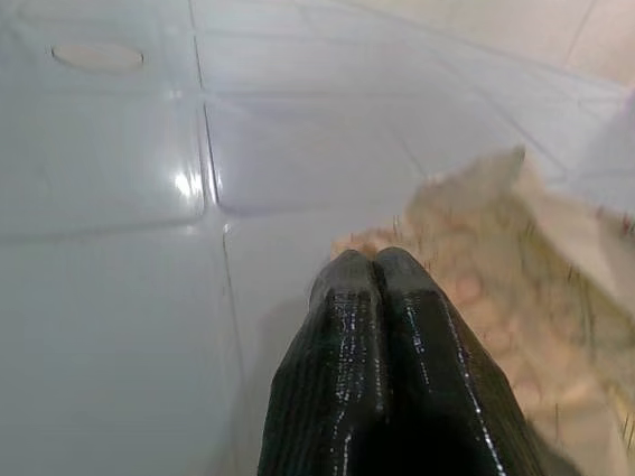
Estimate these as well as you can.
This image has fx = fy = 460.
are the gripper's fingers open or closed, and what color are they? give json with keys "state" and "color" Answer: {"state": "closed", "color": "black"}
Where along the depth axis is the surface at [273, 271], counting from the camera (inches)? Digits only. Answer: 5.6
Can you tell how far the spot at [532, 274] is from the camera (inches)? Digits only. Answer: 4.8
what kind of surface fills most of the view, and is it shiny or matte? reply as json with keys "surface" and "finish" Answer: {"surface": "tiles", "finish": "shiny"}
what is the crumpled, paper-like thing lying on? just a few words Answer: a pale tiled floor
